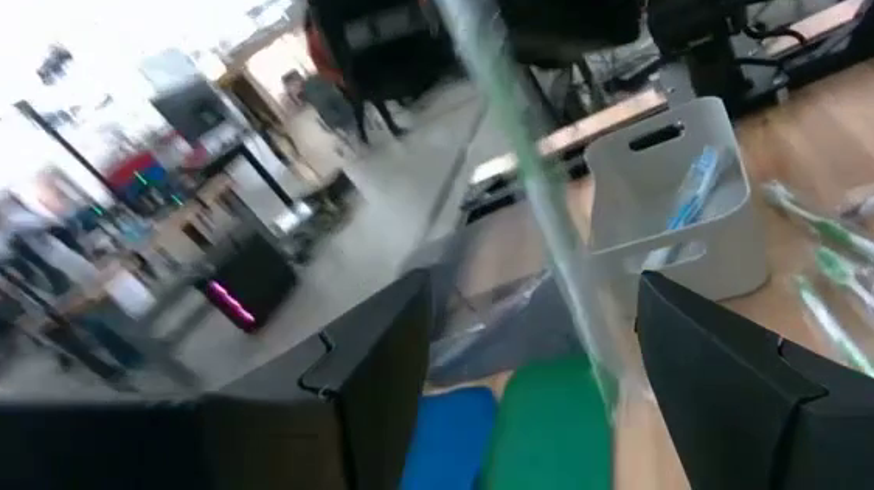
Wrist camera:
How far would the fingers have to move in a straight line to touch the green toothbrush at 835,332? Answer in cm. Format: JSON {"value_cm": 29.9}
